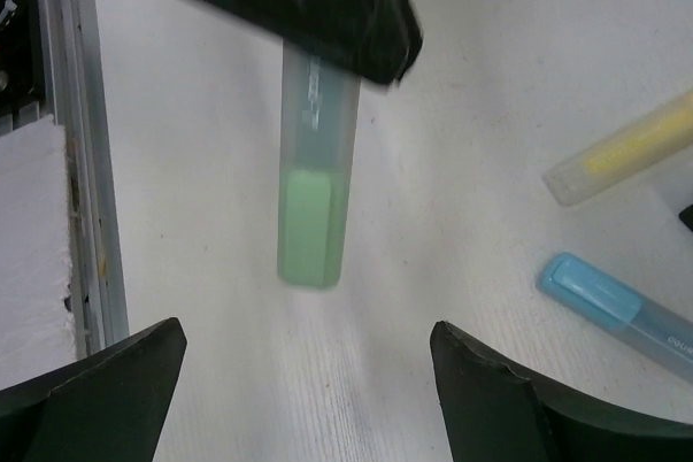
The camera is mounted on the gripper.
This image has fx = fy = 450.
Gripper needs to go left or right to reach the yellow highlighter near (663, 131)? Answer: right
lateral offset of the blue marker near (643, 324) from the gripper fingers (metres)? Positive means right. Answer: +0.158
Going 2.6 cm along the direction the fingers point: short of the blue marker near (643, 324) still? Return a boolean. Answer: True
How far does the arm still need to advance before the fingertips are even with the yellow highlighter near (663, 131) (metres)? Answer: 0.121
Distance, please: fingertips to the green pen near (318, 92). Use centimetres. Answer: 7.4
